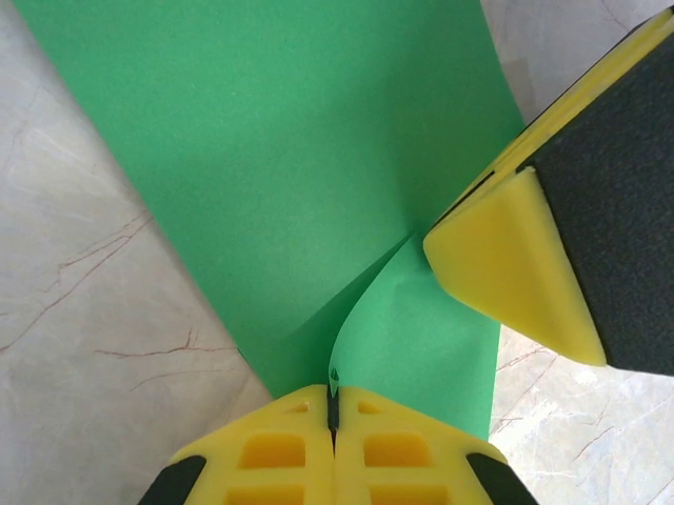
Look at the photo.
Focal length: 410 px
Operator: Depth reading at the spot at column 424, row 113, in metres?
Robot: About 0.100 m
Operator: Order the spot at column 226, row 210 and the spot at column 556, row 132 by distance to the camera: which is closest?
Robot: The spot at column 556, row 132
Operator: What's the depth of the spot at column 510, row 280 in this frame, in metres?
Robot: About 0.073 m
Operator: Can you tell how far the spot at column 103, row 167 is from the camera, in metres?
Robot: About 0.076 m
